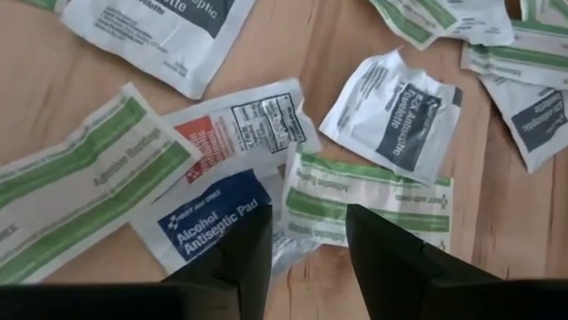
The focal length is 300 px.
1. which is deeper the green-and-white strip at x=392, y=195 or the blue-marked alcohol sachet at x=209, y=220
The green-and-white strip.
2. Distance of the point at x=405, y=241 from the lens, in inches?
2.9 in.
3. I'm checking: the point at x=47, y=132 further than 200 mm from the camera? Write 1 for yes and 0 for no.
0
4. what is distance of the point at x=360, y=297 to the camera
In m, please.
0.118 m.
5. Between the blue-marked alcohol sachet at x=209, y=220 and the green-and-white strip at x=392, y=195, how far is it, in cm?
7.5 cm.
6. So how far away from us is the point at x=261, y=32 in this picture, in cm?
12.0 cm.
